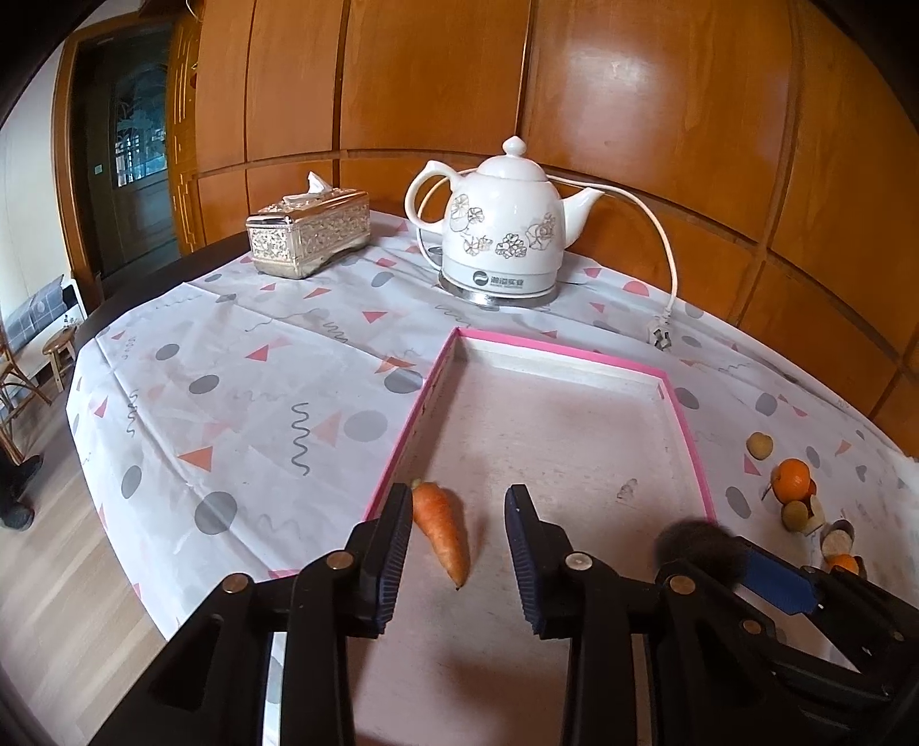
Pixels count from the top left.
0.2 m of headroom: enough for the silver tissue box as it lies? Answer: Yes.
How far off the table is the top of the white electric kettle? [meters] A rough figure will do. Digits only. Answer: 0.16
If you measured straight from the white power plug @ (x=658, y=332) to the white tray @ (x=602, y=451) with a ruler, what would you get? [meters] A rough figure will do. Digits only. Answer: 0.21
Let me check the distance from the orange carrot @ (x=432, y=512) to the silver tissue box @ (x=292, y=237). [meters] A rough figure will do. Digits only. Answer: 0.41
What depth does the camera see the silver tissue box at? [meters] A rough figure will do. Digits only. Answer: 0.40
